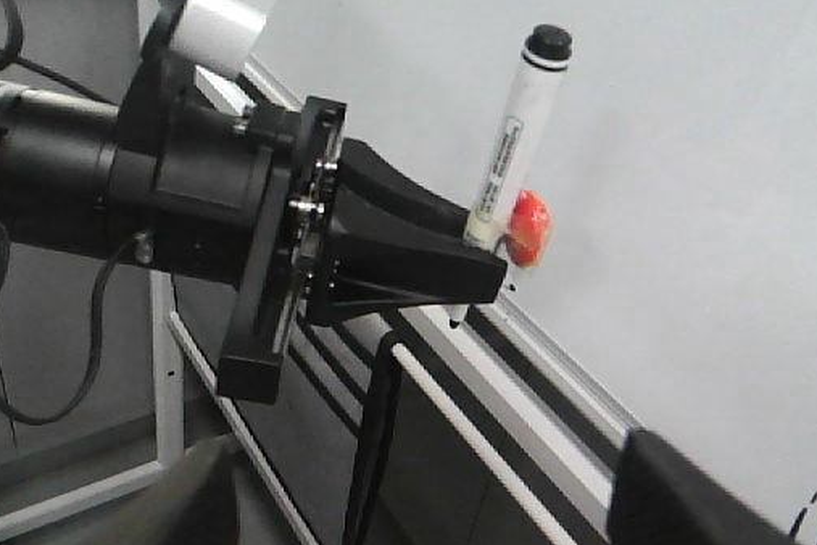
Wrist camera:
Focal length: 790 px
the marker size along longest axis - 3.2 inches
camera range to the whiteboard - 11.4 inches
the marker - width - 0.5 inches
